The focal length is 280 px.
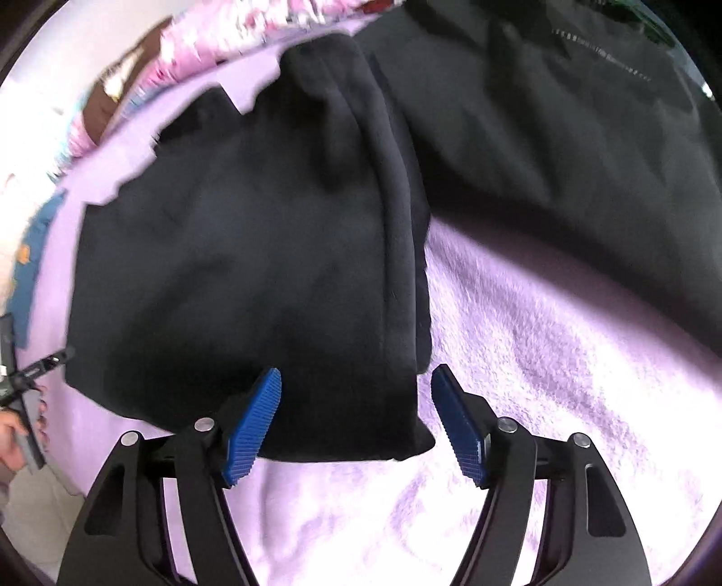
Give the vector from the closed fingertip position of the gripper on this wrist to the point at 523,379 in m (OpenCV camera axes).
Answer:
(0.094, 0.007, 0.002)

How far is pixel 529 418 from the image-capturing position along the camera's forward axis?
0.408 feet

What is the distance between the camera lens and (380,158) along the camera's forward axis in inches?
5.09

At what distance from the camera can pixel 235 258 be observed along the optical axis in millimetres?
148

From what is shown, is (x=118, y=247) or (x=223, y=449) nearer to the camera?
(x=223, y=449)

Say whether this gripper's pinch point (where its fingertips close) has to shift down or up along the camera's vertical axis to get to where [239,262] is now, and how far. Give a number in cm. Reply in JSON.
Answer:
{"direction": "up", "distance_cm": 5.9}

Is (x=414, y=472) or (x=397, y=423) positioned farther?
(x=414, y=472)

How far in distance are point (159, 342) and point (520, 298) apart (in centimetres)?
21.3

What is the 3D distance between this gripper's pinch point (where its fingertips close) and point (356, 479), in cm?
7.3

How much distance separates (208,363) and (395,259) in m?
0.110

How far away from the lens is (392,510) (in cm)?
13.3

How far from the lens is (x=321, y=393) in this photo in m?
0.120

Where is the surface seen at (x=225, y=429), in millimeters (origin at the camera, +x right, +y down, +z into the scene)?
(-37, 37, 68)

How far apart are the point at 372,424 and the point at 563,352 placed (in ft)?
0.375

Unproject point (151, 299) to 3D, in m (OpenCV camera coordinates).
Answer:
(-0.126, -0.002, 0.139)

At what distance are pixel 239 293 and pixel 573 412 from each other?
7.98 inches

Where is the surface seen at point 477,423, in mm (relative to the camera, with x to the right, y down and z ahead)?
(36, 35, 70)

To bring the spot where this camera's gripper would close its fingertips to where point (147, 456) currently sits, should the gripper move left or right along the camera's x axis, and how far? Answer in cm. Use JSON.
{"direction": "left", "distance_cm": 5.9}

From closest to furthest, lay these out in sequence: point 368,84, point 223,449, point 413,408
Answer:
point 223,449 → point 413,408 → point 368,84

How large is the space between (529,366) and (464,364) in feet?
0.128

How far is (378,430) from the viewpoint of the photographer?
0.113 metres

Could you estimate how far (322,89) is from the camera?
0.140m

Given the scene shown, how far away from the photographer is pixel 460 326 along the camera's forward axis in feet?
0.502

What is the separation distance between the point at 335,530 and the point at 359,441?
8.9 centimetres

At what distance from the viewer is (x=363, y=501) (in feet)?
0.454

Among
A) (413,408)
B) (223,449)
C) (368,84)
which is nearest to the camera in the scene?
(223,449)

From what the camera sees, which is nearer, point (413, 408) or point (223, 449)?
point (223, 449)
